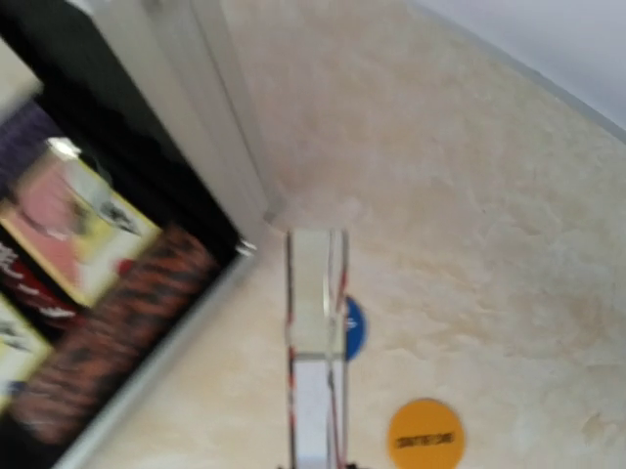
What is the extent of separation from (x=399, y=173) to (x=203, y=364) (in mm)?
188

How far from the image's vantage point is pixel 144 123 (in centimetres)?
29.3

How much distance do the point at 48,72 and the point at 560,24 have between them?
0.39m

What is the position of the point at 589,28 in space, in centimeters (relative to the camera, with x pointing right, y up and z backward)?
(22.8, 16.7, -35.6)

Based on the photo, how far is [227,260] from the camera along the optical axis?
282mm

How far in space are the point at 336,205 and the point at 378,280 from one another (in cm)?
5.9

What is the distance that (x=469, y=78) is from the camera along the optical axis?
39.6cm

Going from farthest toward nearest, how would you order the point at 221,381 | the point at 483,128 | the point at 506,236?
the point at 483,128, the point at 506,236, the point at 221,381

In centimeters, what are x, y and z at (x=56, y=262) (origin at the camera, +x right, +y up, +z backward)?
(-15.3, -1.7, -28.4)

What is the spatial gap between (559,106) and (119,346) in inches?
15.17

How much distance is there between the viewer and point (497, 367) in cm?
30.4

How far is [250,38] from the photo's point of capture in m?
0.39

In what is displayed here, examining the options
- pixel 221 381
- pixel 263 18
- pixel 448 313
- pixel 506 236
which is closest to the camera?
pixel 221 381

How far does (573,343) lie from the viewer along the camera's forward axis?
0.31m

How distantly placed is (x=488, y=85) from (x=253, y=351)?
0.938 ft

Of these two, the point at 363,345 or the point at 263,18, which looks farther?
the point at 263,18

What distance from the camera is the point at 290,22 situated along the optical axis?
0.41 meters

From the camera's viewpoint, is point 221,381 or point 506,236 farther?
point 506,236

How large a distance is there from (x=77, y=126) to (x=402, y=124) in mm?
233

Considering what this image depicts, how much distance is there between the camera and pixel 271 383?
0.959 ft

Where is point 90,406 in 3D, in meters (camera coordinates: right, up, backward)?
(-0.116, -0.092, -0.245)

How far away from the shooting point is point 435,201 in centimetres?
34.8

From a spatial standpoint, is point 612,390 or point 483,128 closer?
point 612,390
